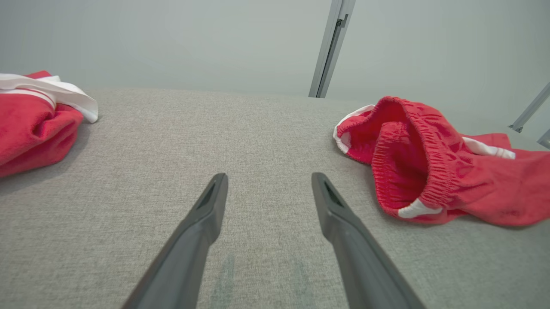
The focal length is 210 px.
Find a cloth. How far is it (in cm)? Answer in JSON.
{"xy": [449, 174], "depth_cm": 15.8}
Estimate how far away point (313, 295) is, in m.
0.14
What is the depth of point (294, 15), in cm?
54.5
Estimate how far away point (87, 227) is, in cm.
14.6
